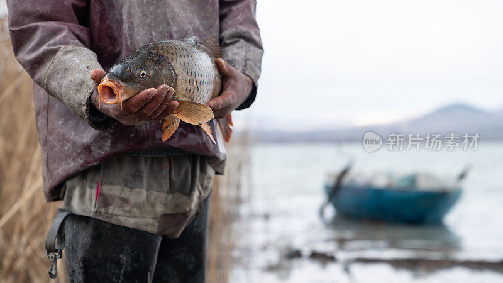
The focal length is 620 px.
The span of the waist strap from edge to edge is 0.04 m.
